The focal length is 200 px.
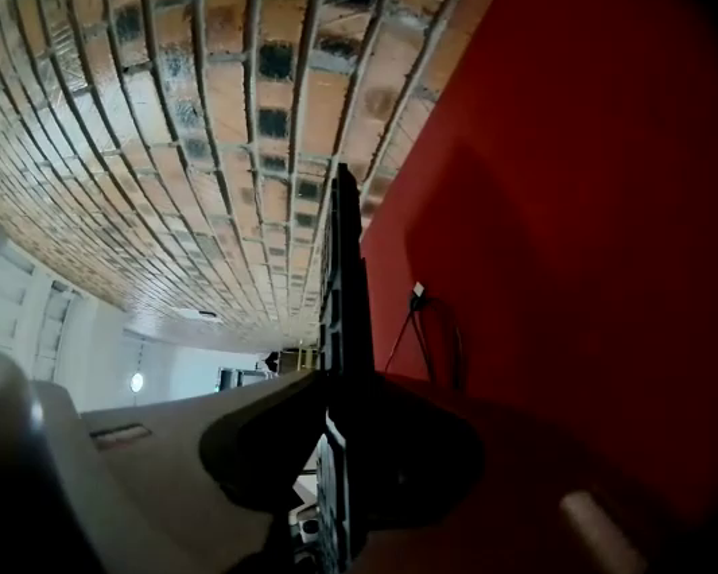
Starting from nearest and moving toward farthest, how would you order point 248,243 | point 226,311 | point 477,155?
point 477,155 → point 248,243 → point 226,311

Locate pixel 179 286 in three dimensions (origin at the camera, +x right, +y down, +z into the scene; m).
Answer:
(-0.745, 0.011, 0.675)

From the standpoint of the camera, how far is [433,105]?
7.33 inches

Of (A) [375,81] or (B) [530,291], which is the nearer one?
(B) [530,291]

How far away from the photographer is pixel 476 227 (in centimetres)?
14.6

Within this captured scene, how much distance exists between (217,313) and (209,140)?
1.166m

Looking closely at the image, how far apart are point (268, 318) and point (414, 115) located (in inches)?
49.08

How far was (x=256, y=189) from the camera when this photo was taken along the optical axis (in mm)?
296

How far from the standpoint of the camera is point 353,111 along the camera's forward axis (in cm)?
19.4

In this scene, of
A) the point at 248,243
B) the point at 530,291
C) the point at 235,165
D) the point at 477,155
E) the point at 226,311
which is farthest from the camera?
the point at 226,311

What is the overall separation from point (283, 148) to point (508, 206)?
274mm

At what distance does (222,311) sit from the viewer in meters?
1.059

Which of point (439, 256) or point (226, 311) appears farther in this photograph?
point (226, 311)

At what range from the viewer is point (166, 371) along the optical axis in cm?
416.2

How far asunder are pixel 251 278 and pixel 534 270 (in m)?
0.704

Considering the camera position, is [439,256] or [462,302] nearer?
[462,302]

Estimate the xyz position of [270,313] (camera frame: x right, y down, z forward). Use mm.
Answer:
(-488, 151, 1062)

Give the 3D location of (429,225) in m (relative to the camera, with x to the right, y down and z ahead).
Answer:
(0.076, -0.065, 0.209)

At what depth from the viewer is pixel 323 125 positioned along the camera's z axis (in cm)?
20.9

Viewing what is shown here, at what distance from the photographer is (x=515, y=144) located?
103 millimetres

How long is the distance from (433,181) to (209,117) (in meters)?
0.290

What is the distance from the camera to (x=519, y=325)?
109mm

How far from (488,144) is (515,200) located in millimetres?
56
